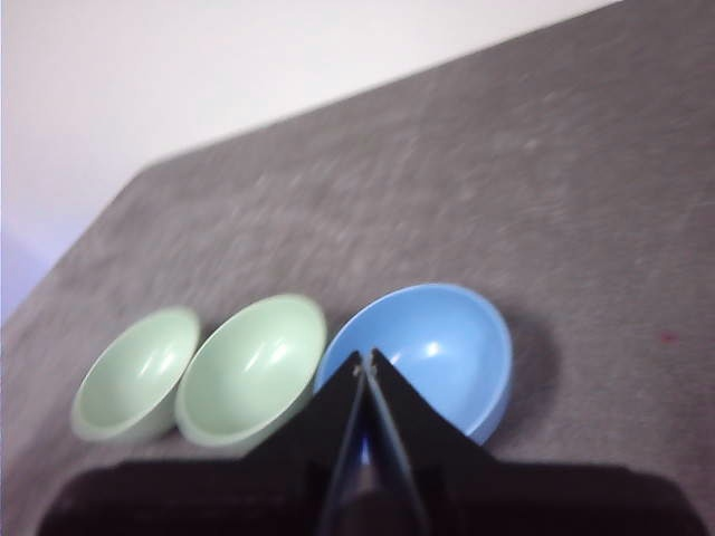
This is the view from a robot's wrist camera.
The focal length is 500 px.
Prompt: depth of the pale green bowl near (136, 373)
Give it in inches. A rough figure will do.
Response: ~20 in

Prompt: Quick one: depth of the blue bowl near (440, 345) in inches? A rough figure will do.
Response: ~15 in

Prompt: Which is the closer of the two, the spot at (547, 143) or the spot at (190, 278)?
Response: The spot at (547, 143)

Prompt: Guess how far the spot at (172, 189) is from the lens. Give it in inches. A rough figure will do.
Response: ~36 in

Prompt: Please tell me the depth of the spot at (213, 172) as seen from the camera. Give it in inches. A rough figure will do.
Response: ~34 in

Prompt: For the spot at (207, 24) and the spot at (687, 219), whose distance to the camera is larger?
Response: The spot at (207, 24)

